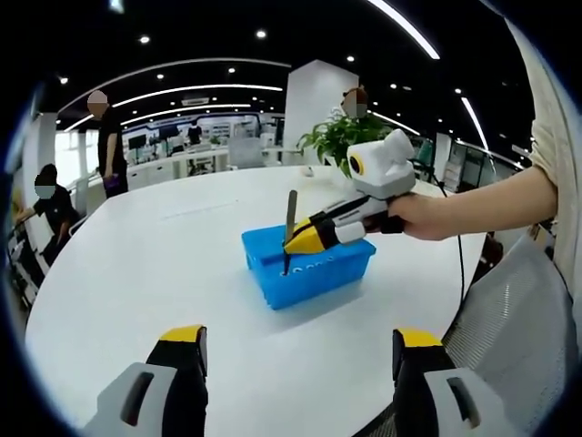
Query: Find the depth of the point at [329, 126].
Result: ~69.3 cm
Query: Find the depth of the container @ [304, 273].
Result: ~21.4 cm
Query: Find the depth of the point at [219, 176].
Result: ~89.0 cm
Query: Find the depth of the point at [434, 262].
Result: ~33.3 cm
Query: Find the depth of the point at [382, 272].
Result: ~30.2 cm
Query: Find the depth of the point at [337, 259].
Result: ~23.0 cm
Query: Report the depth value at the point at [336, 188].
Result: ~78.3 cm
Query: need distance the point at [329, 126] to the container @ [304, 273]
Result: ~70.1 cm
